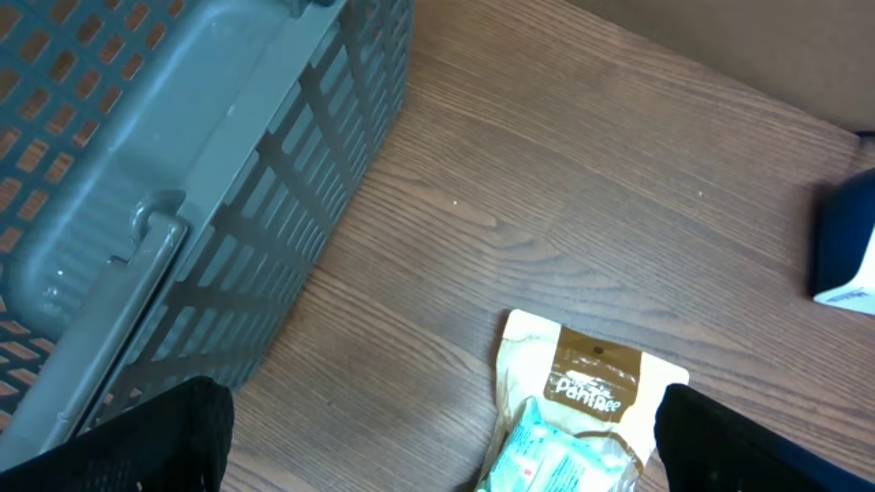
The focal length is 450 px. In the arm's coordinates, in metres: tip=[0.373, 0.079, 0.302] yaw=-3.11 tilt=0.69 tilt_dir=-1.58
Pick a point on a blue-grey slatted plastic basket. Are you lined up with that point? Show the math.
Blue-grey slatted plastic basket: pixel (198, 114)
Where the gripper would land, going straight down: (426, 364)
Error right in the picture ≈ -0.223 m
Error up in the picture ≈ 0.233 m
Picture right, in the arm's axes = (cos(yaw), sin(yaw)) = (cos(-3.11), sin(-3.11)) = (-1.000, -0.032)
Picture up, in the arm's axes = (-sin(yaw), cos(yaw)) = (0.032, -1.000)
Move = error right · picture right + error up · picture up = -0.223 · (-1.000, -0.032) + 0.233 · (0.032, -1.000) = (0.230, -0.226) m
Goal = tip + move = (0.373, 0.079) + (0.230, -0.226) = (0.603, -0.147) m
Length of the move = √(0.230² + (-0.226)²) = 0.322 m
Lined up (within 0.02 m)? 0.322 ≥ 0.02, so no
